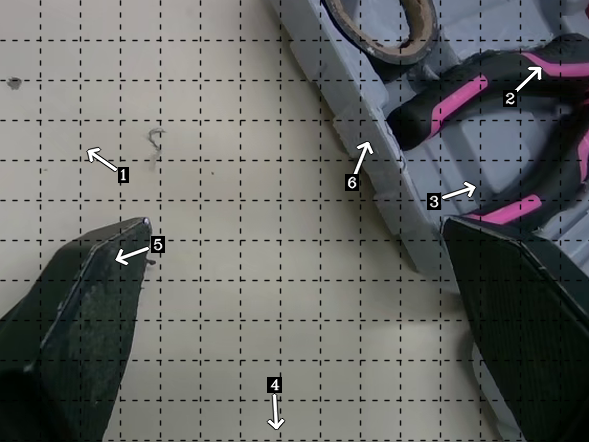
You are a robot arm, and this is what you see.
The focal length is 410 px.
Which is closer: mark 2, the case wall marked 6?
The case wall marked 6.
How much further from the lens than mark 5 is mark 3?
56 millimetres.
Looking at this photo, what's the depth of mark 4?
107 millimetres.
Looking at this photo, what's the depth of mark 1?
106 millimetres.
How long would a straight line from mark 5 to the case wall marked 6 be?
73 millimetres.
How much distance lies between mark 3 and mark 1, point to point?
116 millimetres.
